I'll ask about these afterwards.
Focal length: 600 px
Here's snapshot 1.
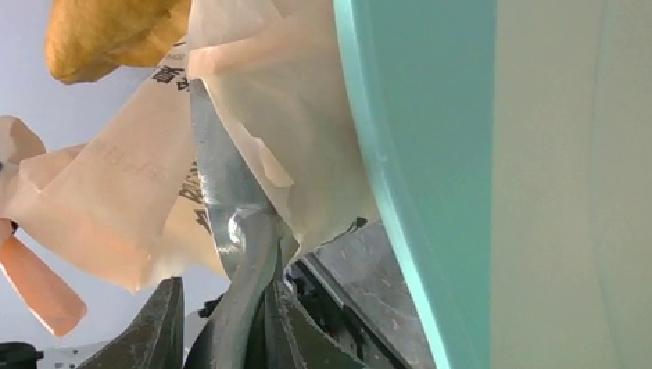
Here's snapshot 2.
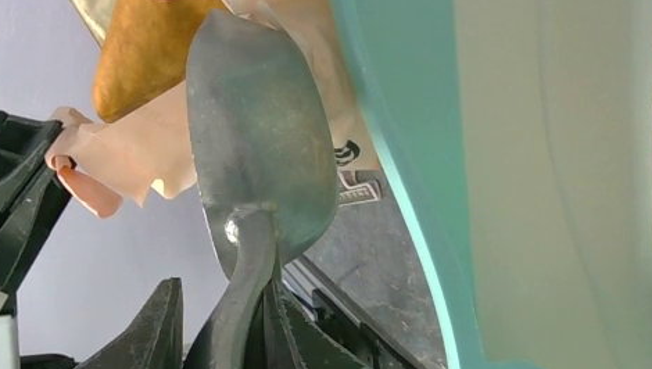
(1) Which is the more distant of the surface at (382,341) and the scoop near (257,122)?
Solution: surface at (382,341)
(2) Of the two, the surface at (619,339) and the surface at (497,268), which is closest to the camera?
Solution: surface at (497,268)
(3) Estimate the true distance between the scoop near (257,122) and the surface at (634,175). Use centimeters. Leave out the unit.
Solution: 23.0
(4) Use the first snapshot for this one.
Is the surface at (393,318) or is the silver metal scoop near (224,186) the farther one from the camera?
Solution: surface at (393,318)
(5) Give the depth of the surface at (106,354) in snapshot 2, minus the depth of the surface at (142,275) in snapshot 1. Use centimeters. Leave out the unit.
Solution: -10.9
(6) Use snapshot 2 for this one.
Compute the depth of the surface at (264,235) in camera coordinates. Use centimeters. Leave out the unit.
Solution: 15.1
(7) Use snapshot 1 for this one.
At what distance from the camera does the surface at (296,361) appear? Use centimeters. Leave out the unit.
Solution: 9.1
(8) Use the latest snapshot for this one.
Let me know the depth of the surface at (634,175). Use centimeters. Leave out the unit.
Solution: 32.3
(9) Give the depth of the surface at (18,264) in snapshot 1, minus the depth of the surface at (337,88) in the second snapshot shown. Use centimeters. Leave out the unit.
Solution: -6.2
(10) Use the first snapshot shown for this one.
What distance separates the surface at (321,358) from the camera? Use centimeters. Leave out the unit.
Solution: 9.3
